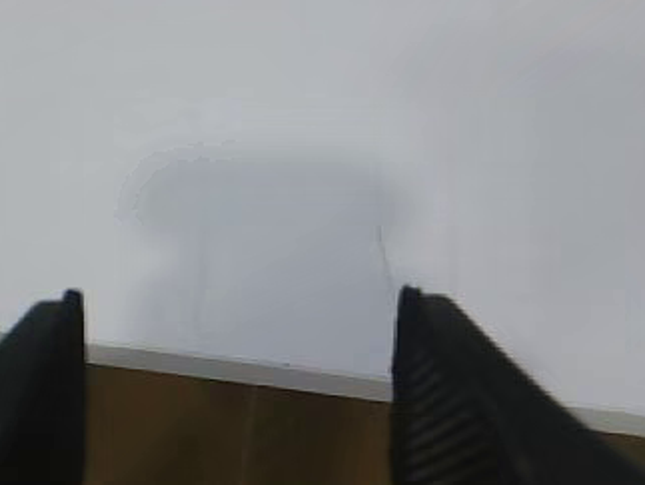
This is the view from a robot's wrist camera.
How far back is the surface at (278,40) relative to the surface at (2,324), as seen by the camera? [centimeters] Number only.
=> 7.4
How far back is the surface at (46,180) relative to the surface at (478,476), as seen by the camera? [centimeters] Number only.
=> 27.2
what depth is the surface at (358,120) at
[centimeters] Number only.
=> 38.8
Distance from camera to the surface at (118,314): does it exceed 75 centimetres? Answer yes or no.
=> No.
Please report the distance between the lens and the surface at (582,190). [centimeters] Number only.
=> 37.6
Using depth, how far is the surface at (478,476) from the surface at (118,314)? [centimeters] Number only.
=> 26.0
